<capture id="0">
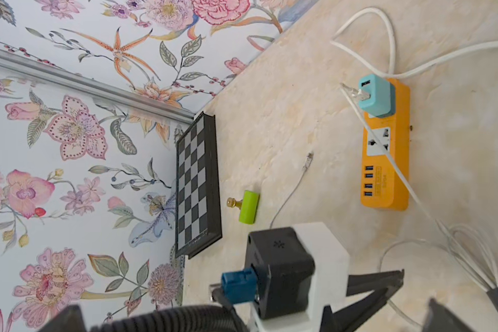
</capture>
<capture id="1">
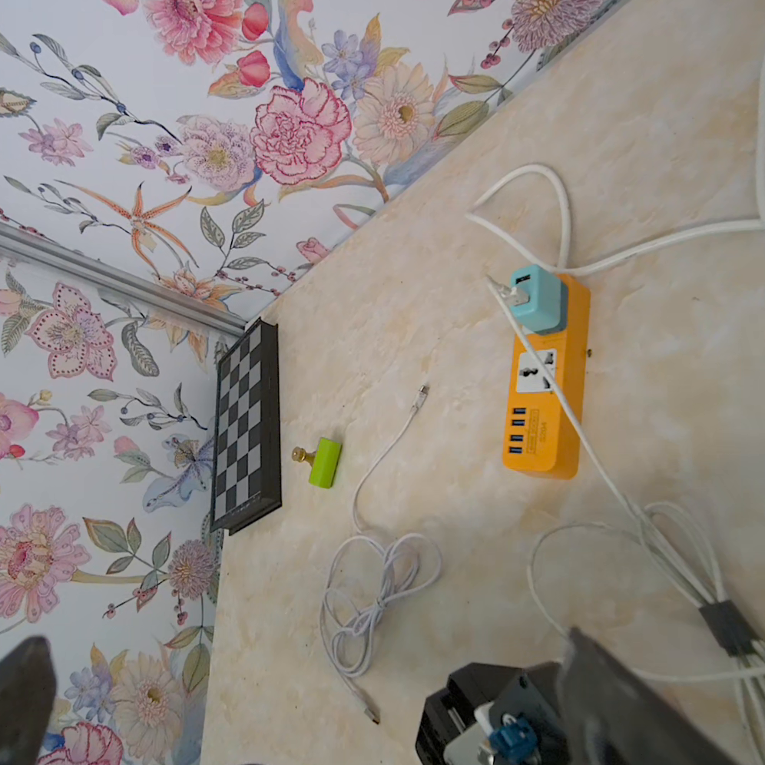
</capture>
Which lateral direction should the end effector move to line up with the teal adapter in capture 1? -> Right
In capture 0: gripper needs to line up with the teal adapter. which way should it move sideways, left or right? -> Right
